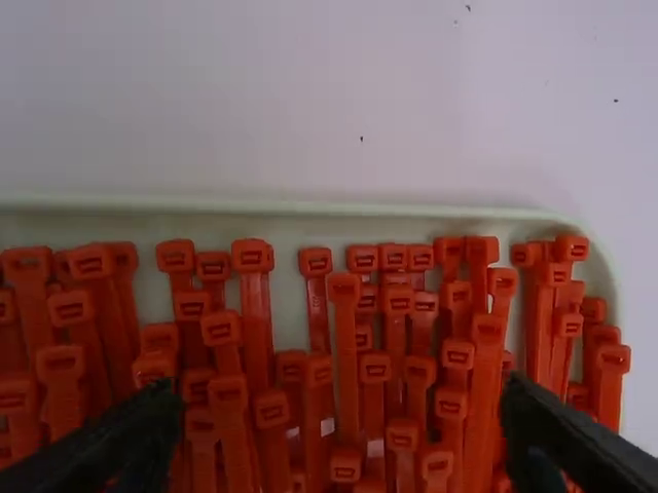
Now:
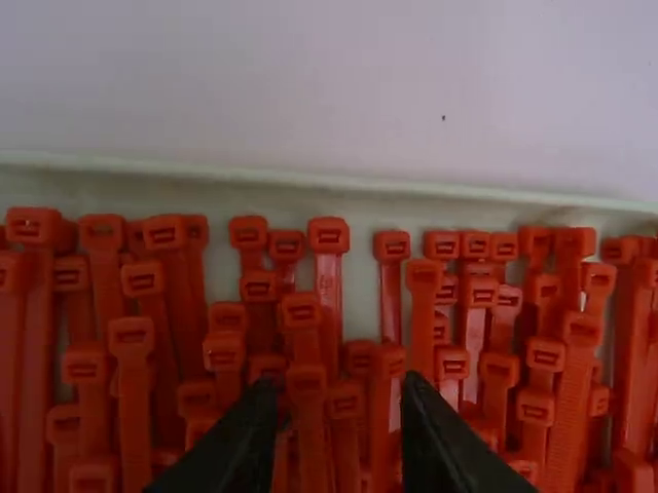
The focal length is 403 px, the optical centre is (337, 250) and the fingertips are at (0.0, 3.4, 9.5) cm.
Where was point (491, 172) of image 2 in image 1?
[409, 187]
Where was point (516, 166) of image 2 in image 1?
[432, 182]
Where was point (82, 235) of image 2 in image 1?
[7, 269]
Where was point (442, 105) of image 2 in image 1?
[361, 126]
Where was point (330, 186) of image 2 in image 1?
[249, 210]
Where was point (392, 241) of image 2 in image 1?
[314, 258]
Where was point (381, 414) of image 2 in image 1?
[313, 419]
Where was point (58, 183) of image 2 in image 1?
out of view
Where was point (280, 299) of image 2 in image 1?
[200, 319]
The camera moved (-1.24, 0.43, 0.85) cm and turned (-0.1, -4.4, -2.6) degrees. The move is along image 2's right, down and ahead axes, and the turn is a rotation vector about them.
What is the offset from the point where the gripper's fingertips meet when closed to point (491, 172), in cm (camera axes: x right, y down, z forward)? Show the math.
In image 1: (409, 187)
Lens distortion: small
Without the rotation = (409, 187) rotated by (0.1, 4.4, 2.6) degrees = (444, 189)
Disparity in x = 444 - 491 = -47 px
Pixels from centre = 444 - 337 = 107 px
Depth = (focal length * move right - pixels from centre * move ahead) / disparity = (403 * (-1.24) - 107 * 0.85) / (-47) = (-499.72 - 90.95) / (-47) = -590.67 / (-47) = 12.6 cm
Right of the camera = (x - centre x) * depth / focal length = (491 - 337) * 12.6 / 403 = 4.8 cm
Down from the camera = (y - centre y) * depth / focal length = (172 - 250) * 12.6 / 403 = -2.4 cm
Offset = (right, down, depth) - fingertips = (4.8, -2.4, 12.6) - (0.0, 3.4, 9.5) = (4.8, -5.8, 3.1) cm
If I closed now, would that point be between the fingertips? no
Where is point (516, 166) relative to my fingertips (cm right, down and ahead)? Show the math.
In image 1: (432, 182)
Lens distortion: small
Without the rotation = (432, 182) rotated by (0.1, 4.4, 2.6) degrees = (468, 185)
Disparity in x = 468 - 516 = -48 px
Pixels from centre = 468 - 337 = 131 px
Depth = (focal length * move right - pixels from centre * move ahead) / disparity = (403 * (-1.24) - 131 * 0.85) / (-48) = (-499.72 - 111.35) / (-48) = -611.07 / (-48) = 12.7 cm
Right of the camera = (x - centre x) * depth / focal length = (516 - 337) * 12.7 / 403 = 5.6 cm
Down from the camera = (y - centre y) * depth / focal length = (166 - 250) * 12.7 / 403 = -2.6 cm
Offset = (right, down, depth) - fingertips = (5.6, -2.6, 12.7) - (0.0, 3.4, 9.5) = (5.6, -6.0, 3.2) cm
If I closed now, would that point be between the fingertips? no
